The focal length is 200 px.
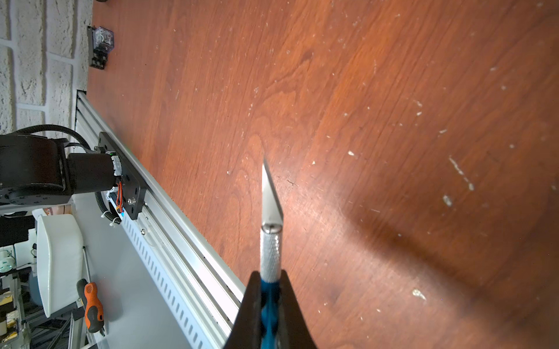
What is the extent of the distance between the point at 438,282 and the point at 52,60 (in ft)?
2.402

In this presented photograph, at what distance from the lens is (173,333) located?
280 mm

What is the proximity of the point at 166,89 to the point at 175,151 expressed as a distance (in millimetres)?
78

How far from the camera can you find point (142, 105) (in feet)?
0.982

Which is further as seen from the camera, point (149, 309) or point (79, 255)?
point (79, 255)

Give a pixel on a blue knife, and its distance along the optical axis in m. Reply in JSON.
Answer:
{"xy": [270, 247], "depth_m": 0.072}

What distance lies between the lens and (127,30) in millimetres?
313

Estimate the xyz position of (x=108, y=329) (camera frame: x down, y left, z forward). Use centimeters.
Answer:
(33.8, 36.8, 44.7)

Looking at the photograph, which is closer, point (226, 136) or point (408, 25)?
point (408, 25)

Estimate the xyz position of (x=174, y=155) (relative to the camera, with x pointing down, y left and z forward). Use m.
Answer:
(-0.020, 0.126, 0.259)

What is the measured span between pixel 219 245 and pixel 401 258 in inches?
6.73

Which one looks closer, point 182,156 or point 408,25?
point 408,25

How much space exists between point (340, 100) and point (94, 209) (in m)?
0.567

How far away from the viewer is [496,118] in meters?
0.096

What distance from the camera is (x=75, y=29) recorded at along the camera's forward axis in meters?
0.442

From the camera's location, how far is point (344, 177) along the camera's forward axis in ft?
0.454

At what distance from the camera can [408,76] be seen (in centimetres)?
11.5

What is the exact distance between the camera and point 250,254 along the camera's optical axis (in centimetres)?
19.3
